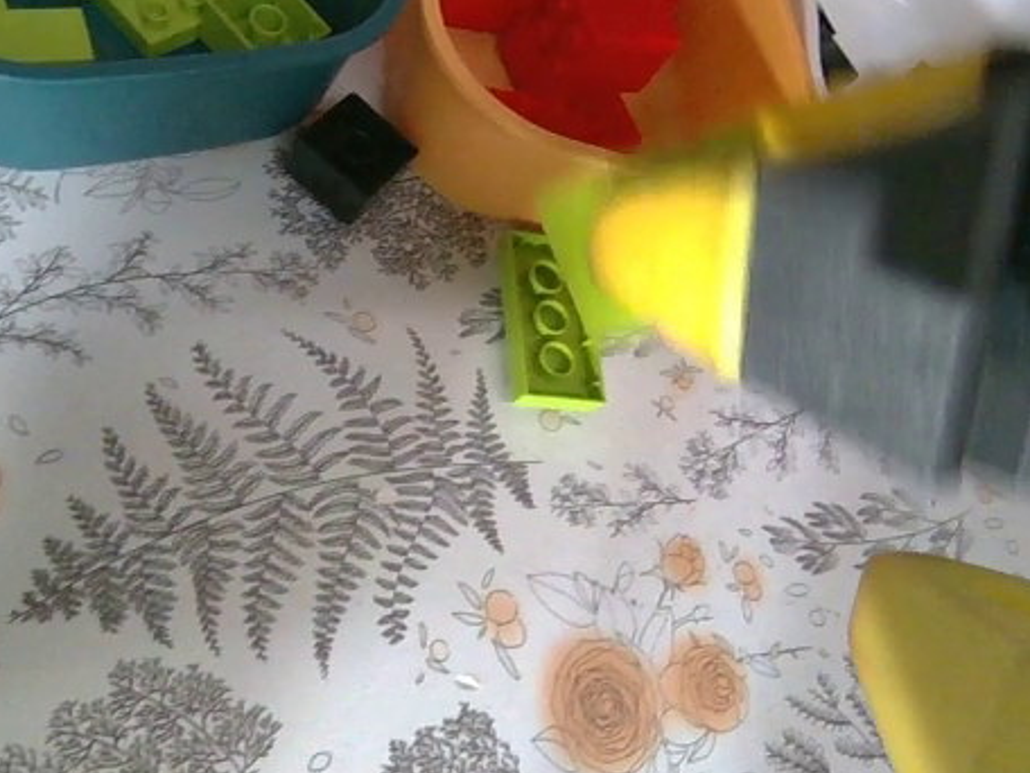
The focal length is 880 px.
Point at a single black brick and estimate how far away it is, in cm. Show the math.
Position in the image: (348, 154)
Opposite edges: (308, 193), (379, 116)
Span in the image = √((379 - 308)² + (193 - 116)²) = 105 px
Actual span ≈ 3.6 cm
Depth = focal length · actual span / span in the image = 880 · 3.6 / 105 = 30.2 cm
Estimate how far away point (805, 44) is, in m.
0.349
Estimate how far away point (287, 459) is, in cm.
26.4
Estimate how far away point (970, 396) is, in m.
0.130
